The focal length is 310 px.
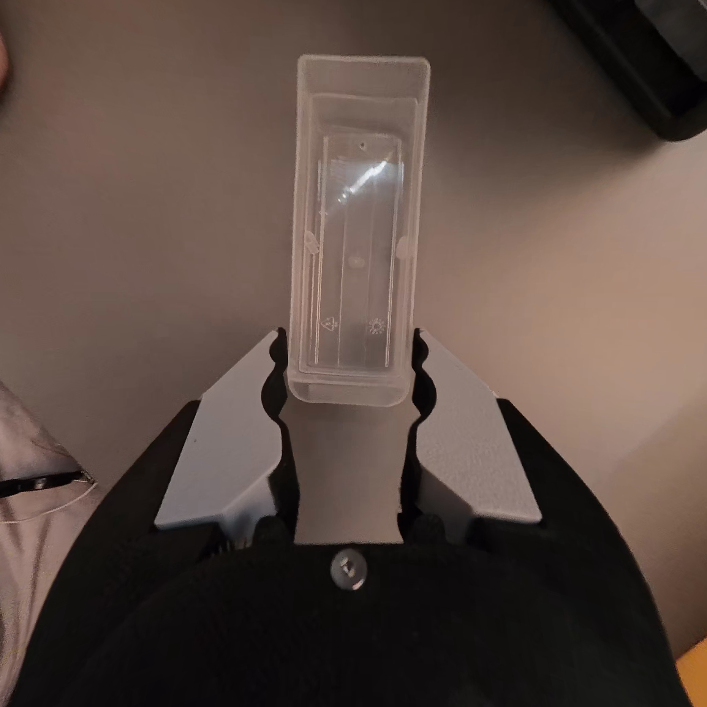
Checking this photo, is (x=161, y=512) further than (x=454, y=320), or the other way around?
(x=454, y=320)

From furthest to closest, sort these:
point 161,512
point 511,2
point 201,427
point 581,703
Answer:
point 511,2 → point 201,427 → point 161,512 → point 581,703

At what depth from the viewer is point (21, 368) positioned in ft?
0.60

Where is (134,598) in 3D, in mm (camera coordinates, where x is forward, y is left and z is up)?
(50, 36, -40)

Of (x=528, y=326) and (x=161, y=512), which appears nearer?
(x=161, y=512)

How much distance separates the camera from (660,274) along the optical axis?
0.17 m

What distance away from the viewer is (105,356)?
0.18 metres

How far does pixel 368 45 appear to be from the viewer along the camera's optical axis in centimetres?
16.8

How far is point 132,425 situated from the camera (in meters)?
0.18

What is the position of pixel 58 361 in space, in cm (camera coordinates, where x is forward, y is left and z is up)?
(18.1, 17.4, -0.5)

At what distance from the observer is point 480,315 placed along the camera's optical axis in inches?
6.86

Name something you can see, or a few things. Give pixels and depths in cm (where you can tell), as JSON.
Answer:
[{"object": "light sleeve", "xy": [28, 505], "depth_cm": 22.8}, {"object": "clear plastic drawer", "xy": [356, 236]}, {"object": "cabinet", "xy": [660, 70], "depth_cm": 14.7}]

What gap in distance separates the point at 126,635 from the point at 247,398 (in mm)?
55

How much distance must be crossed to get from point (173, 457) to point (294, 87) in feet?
0.65

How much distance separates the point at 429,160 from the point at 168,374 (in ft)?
0.63

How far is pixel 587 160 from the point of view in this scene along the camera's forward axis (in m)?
0.17

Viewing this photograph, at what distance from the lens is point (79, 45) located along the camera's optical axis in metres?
0.17

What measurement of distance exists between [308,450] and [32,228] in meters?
0.20
